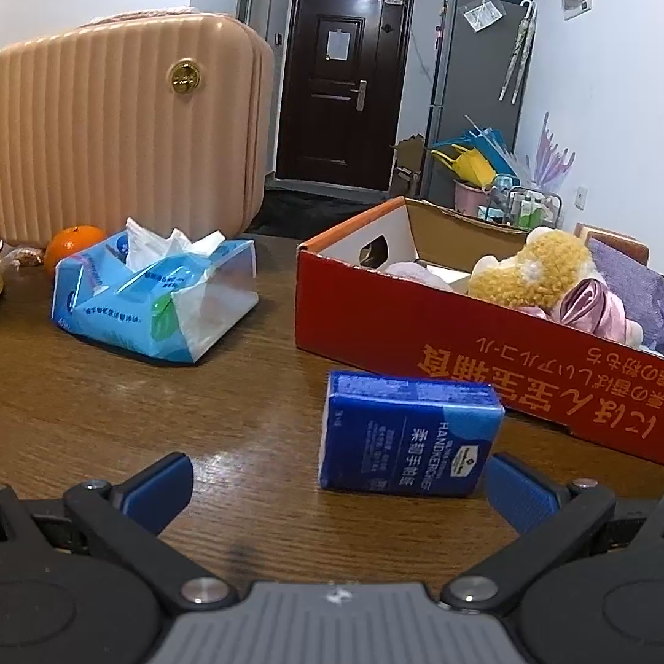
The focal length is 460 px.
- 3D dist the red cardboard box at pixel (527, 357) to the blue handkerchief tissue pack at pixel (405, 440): 10.2 cm
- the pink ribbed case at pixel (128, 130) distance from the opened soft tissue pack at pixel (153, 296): 18.1 cm
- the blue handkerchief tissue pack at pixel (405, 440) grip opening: 7.4 cm
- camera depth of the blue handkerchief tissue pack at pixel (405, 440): 18.6 cm
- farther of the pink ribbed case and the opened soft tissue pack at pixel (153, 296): the pink ribbed case
